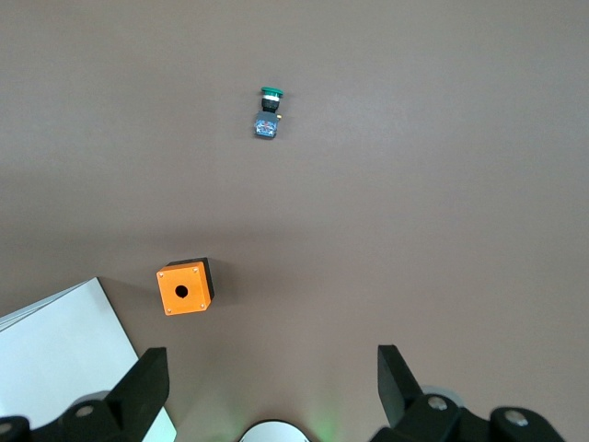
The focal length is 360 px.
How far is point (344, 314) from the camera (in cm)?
66.8
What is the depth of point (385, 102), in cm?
60.4
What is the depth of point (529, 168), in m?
0.620
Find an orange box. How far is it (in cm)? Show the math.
Position in the image: (185, 281)
Edge pixels: (160, 291), (211, 282)
Apparent span = sqrt((211 - 160)^2 + (291 - 282)^2) = 52 px
Real span ≈ 8.5 cm
Depth = focal length * real span / apparent span = 360 * 8.5 / 52 = 58.8 cm
